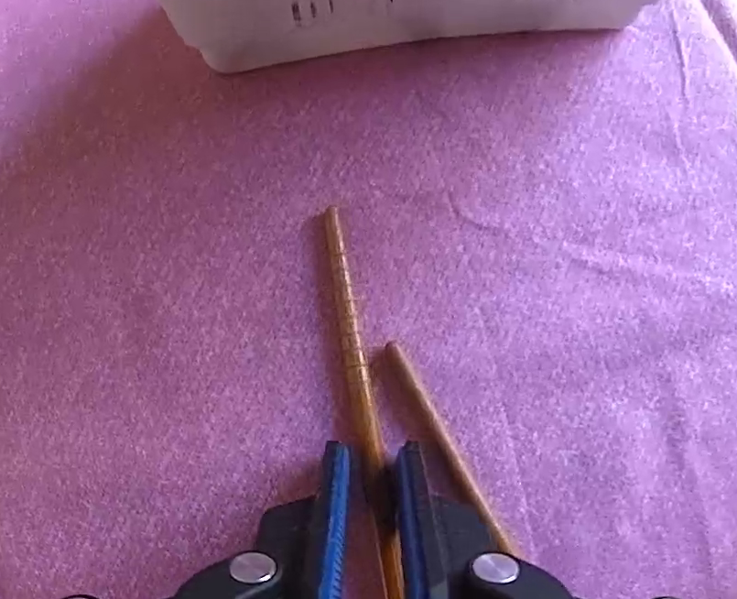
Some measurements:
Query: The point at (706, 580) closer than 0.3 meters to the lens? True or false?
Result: True
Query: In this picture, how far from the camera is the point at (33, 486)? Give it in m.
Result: Around 0.13 meters
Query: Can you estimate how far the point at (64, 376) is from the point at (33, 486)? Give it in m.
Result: Around 0.03 meters
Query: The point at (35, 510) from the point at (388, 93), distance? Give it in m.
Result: Around 0.15 meters
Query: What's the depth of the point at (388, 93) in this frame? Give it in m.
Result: Around 0.14 meters
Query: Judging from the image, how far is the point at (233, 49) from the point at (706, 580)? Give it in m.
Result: Around 0.19 meters
